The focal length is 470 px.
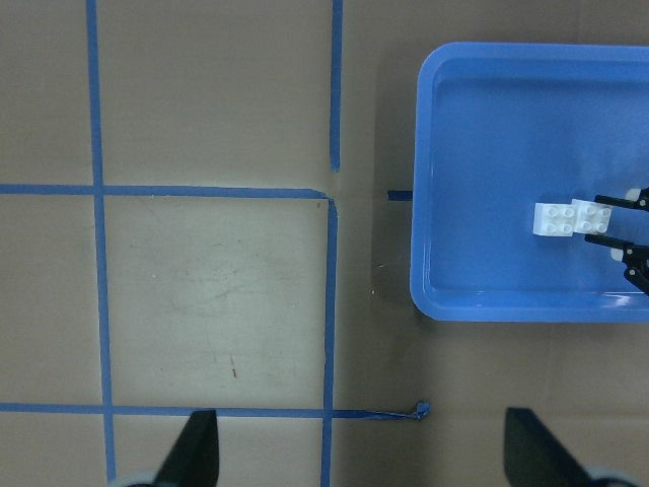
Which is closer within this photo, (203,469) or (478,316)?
(203,469)

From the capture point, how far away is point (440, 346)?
0.51 m

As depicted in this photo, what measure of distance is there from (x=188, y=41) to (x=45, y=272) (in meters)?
0.28

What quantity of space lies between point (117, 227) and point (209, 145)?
13.0 centimetres

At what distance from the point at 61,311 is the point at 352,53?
1.336ft

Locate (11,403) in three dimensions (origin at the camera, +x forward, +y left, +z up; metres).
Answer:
(0.515, 0.351, -0.177)

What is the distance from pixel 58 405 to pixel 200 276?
0.716 feet

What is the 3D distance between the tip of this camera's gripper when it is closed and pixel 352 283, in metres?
0.34

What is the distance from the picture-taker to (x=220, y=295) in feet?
1.64

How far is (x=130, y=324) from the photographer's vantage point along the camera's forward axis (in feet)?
1.65

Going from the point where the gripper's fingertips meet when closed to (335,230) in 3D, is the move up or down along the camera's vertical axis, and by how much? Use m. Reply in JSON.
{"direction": "up", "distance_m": 0.071}

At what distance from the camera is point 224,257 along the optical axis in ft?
1.62

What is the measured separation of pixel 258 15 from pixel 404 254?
280 millimetres

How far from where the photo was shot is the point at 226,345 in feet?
1.66

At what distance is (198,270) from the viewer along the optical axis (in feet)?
1.62

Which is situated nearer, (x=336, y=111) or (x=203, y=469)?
(x=203, y=469)

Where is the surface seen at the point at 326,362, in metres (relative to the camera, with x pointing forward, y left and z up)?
(0.510, 0.003, -0.130)

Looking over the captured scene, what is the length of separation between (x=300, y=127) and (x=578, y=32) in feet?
0.95

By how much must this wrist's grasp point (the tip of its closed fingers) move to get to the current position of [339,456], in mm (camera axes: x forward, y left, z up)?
(365, 0, -181)

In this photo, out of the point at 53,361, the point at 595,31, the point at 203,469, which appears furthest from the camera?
the point at 53,361

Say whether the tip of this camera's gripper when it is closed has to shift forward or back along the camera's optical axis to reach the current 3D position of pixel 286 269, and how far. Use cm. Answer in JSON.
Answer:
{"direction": "forward", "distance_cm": 33.5}

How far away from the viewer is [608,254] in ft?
1.61

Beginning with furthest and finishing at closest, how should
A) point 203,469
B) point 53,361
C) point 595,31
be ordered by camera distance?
1. point 53,361
2. point 595,31
3. point 203,469

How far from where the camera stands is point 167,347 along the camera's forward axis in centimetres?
50.7

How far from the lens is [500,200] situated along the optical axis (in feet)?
1.58

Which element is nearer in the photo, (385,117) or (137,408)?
(385,117)

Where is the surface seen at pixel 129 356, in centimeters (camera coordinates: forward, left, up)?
(50.8, 21.7, -12.4)
